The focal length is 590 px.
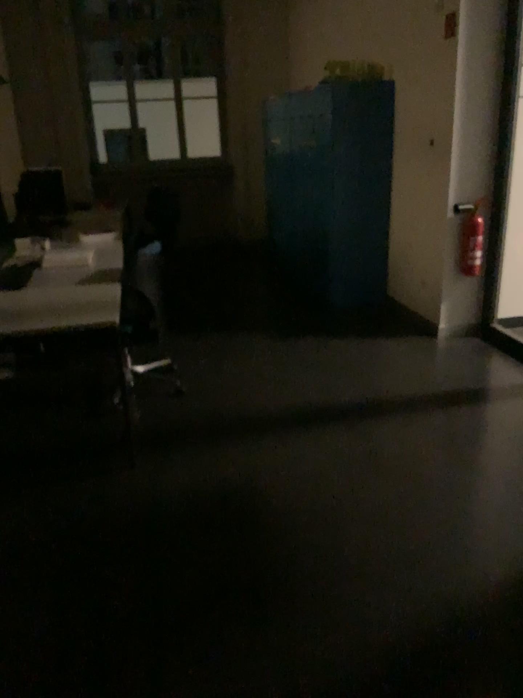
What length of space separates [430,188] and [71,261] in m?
2.47

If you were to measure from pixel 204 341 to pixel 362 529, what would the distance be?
236cm

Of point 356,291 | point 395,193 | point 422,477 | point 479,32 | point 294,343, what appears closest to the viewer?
point 422,477

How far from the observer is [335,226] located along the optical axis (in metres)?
4.88

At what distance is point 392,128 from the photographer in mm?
4500

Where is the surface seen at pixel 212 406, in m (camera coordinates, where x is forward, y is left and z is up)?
(3.34, 0.27, -0.37)

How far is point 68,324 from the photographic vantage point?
2.57 meters

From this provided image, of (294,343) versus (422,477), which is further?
(294,343)

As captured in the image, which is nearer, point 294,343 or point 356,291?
point 294,343

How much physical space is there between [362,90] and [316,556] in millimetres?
3638

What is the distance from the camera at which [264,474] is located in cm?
266

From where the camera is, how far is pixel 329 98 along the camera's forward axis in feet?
15.7

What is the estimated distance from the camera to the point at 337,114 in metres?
4.69

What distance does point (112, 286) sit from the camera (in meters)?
3.04

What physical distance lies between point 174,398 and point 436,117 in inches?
99.3

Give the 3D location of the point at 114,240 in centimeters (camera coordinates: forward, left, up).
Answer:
(405, 101, 70)

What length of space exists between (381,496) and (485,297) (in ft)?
7.39

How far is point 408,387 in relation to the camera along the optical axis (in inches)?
135

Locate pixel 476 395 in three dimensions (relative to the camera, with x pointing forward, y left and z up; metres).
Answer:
(3.29, -1.21, -0.30)

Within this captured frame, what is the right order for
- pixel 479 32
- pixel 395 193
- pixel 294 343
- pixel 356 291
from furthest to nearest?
pixel 356 291 > pixel 395 193 > pixel 294 343 > pixel 479 32

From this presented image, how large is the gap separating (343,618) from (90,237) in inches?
126

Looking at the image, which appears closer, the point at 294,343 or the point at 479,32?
the point at 479,32

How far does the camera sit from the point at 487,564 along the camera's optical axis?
2047mm
